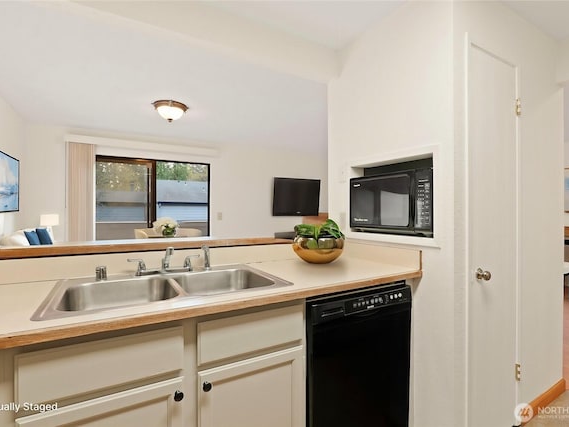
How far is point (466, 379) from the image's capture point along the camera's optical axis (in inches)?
51.9

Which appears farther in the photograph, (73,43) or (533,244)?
(73,43)

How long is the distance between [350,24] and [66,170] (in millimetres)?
4326

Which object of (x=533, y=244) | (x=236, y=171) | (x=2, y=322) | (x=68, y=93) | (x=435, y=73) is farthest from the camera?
(x=236, y=171)

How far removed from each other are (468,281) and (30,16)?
2766mm

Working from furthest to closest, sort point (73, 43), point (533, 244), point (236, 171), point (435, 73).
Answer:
1. point (236, 171)
2. point (73, 43)
3. point (533, 244)
4. point (435, 73)

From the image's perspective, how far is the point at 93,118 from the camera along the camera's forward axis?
3800 mm

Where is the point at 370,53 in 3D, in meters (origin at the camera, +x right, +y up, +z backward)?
(0.50, 0.93, -1.73)

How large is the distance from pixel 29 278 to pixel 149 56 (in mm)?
1710

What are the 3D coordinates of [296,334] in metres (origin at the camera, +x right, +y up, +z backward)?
(0.05, -0.47, -1.15)

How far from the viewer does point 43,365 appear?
77cm

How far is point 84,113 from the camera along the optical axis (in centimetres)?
359

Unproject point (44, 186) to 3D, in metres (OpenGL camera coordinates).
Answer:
(-3.34, 0.37, -4.15)

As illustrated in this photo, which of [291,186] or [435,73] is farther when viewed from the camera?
[291,186]

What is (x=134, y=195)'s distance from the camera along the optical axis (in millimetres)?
4860

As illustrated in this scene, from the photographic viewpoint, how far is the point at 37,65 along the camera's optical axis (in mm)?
2335

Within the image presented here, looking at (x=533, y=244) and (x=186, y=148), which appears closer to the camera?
(x=533, y=244)

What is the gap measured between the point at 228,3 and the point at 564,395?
9.83ft

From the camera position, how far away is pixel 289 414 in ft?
3.73

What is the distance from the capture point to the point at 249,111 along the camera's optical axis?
137 inches

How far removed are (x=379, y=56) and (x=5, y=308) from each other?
198 centimetres

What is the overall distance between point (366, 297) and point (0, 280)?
4.94 ft

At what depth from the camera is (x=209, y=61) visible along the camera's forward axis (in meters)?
2.27
